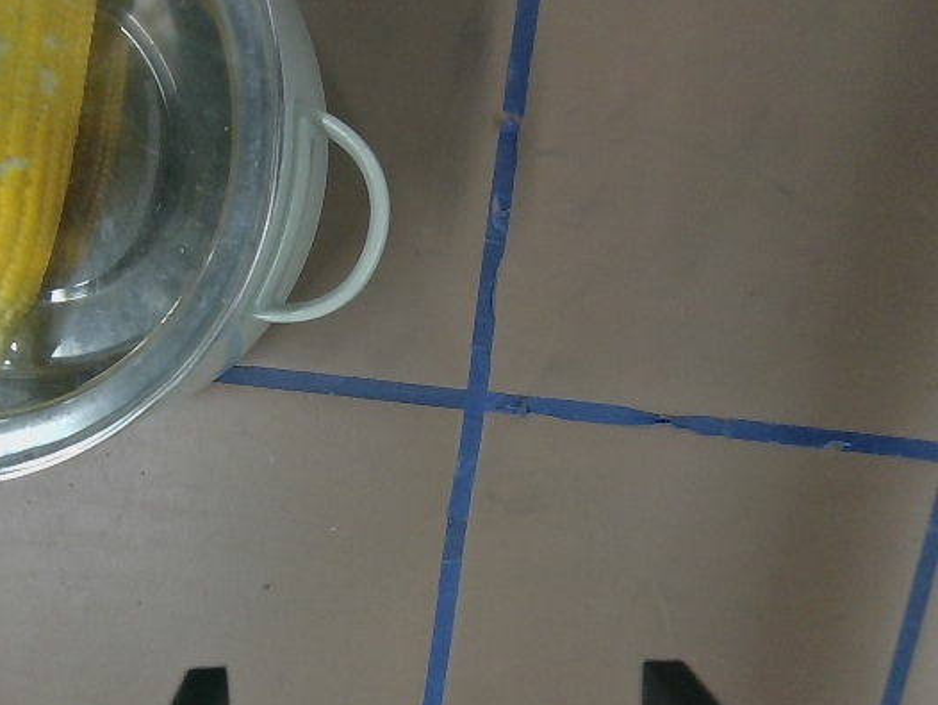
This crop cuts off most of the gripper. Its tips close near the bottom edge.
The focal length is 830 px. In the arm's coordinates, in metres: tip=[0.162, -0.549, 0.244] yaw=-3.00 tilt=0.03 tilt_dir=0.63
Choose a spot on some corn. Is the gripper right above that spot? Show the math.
Corn: at (13, 166)
Where the gripper would land: (411, 448)
Error right in the image ≈ -0.143 m
Error up in the image ≈ 0.126 m
Image right, in the arm's axes = (cos(yaw), sin(yaw)) = (cos(-3.00), sin(-3.00)) = (-0.990, -0.141)
Image up, in the arm's axes = (-sin(yaw), cos(yaw)) = (0.141, -0.990)
Move = error right × image right + error up × image up = -0.143 × (-0.990, -0.141) + 0.126 × (0.141, -0.990) = (0.159, -0.105) m
New position = tip + move = (0.162, -0.549) + (0.159, -0.105) = (0.321, -0.654) m
Length of the move = √(0.159² + (-0.105)²) = 0.191 m
Lined up (within 0.02 m)? 0.191 ≥ 0.02, so no
